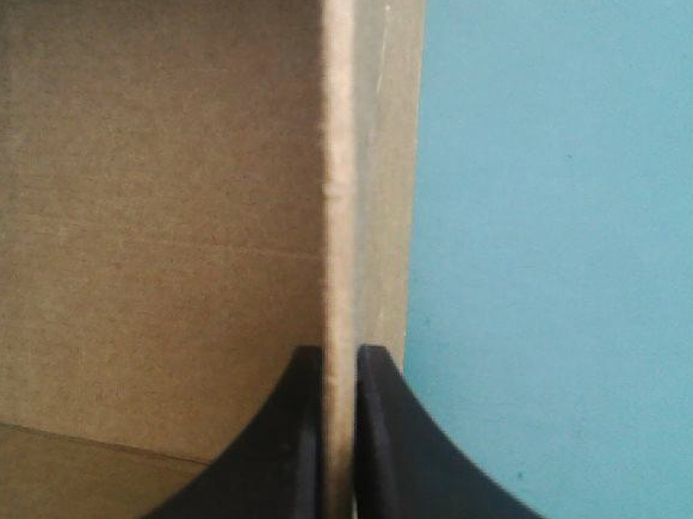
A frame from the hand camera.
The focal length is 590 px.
- Quick one: depth of pixel column 686, row 205?
A. 521 mm B. 202 mm C. 837 mm D. 325 mm
- D
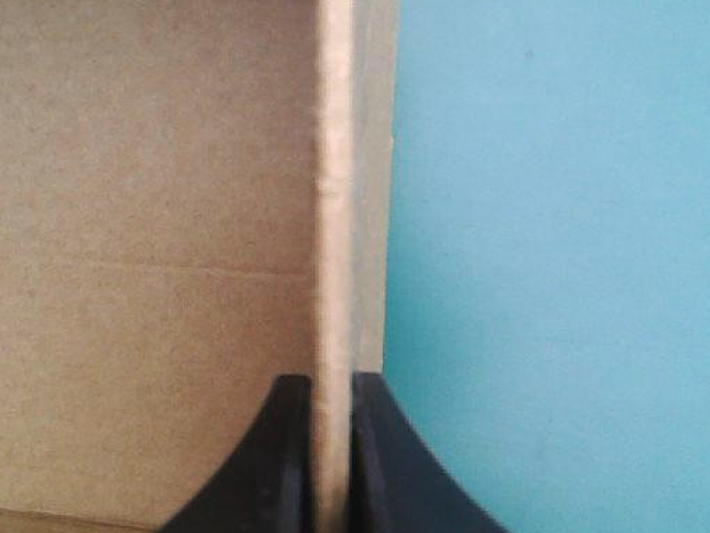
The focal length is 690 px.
- Quick one: depth of pixel column 326, row 375?
A. 195 mm B. 409 mm C. 93 mm
- C
